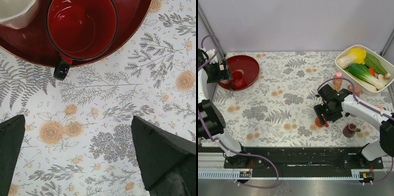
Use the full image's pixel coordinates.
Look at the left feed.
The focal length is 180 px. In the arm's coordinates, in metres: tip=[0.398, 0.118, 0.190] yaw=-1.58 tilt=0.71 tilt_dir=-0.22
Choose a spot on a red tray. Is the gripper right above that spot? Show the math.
Red tray: pixel (37, 46)
Where the gripper would land: (60, 89)
Gap right in the image ≈ -0.038 m
Gap up in the image ≈ 0.073 m
Image right, in the arm's axes = (cos(yaw), sin(yaw)) = (cos(-1.58), sin(-1.58)) = (-0.009, -1.000)
Image up, in the arm's axes = (-sin(yaw), cos(yaw)) = (1.000, -0.009)
Move = gap right × image right + gap up × image up = -0.038 × (-0.009, -1.000) + 0.073 × (1.000, -0.009) = (0.073, 0.037) m
New position = tip + move = (0.398, 0.118) + (0.073, 0.037) = (0.471, 0.155) m
Distance to move = √(0.073² + 0.037²) = 0.082 m
Lined up (within 0.02 m)? 0.082 ≥ 0.02, so no
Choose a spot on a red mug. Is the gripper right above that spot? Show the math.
Red mug: pixel (81, 23)
Where the gripper would land: (60, 89)
Gap right in the image ≈ 0.034 m
Gap up in the image ≈ 0.109 m
Image right, in the arm's axes = (cos(yaw), sin(yaw)) = (cos(-1.58), sin(-1.58)) = (-0.009, -1.000)
Image up, in the arm's axes = (-sin(yaw), cos(yaw)) = (1.000, -0.009)
Move = gap right × image right + gap up × image up = 0.034 × (-0.009, -1.000) + 0.109 × (1.000, -0.009) = (0.109, -0.035) m
New position = tip + move = (0.398, 0.118) + (0.109, -0.035) = (0.507, 0.083) m
Distance to move = √(0.109² + (-0.035)²) = 0.114 m
Lined up (within 0.02 m)? 0.114 ≥ 0.02, so no
